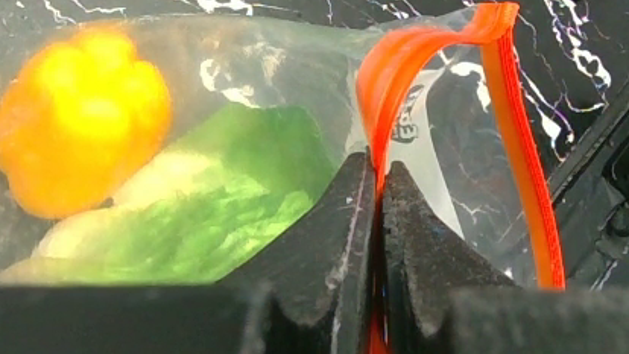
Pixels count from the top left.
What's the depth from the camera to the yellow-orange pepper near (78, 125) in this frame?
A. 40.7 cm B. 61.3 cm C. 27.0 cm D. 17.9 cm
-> C.
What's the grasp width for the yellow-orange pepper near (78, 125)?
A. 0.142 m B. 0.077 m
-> B.
